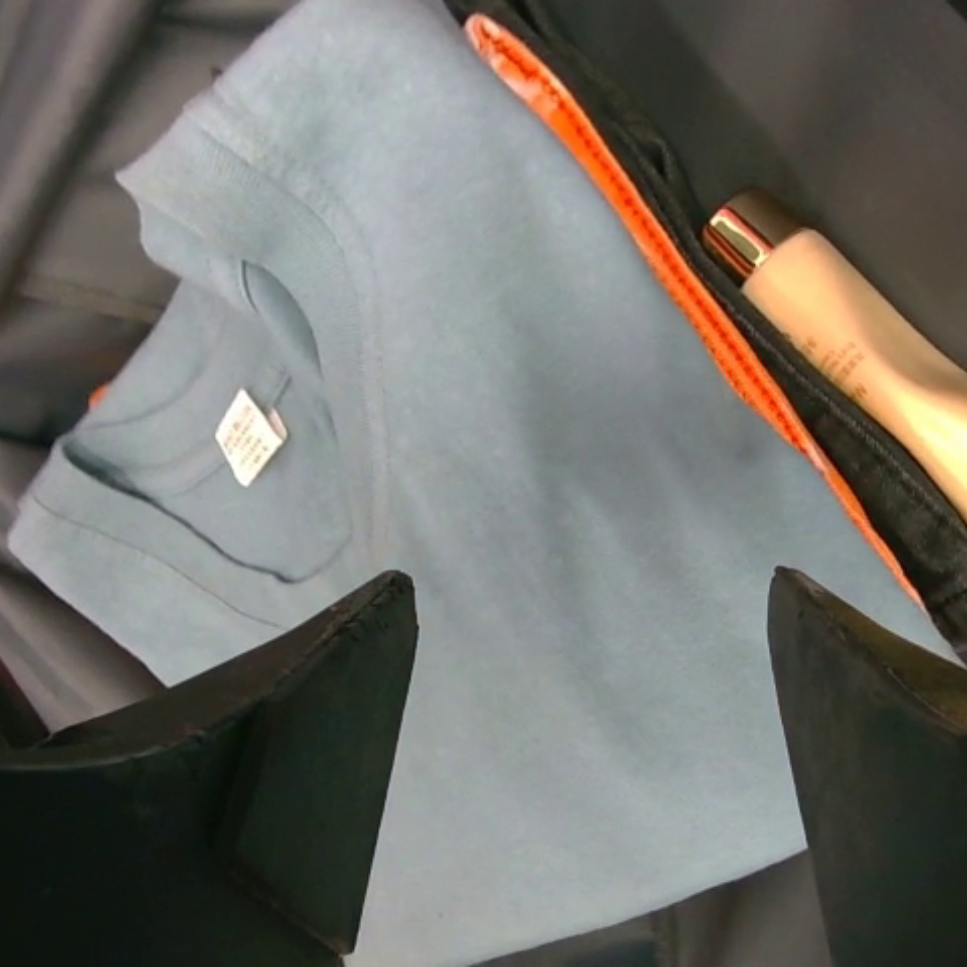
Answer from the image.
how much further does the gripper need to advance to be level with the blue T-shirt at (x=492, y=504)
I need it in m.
Along the gripper's pointing direction, the blue T-shirt at (x=492, y=504) lies ahead of the fingertips by 0.039 m.

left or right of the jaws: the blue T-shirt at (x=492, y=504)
Horizontally, the blue T-shirt at (x=492, y=504) is offset from the gripper to the left.

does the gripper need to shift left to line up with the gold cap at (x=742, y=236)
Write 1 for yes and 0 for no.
0

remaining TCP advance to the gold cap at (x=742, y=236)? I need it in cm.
Counting only the direction the gripper points, the gold cap at (x=742, y=236) is ahead of the jaw tips by 11.5 cm.

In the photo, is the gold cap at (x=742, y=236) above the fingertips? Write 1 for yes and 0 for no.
1.

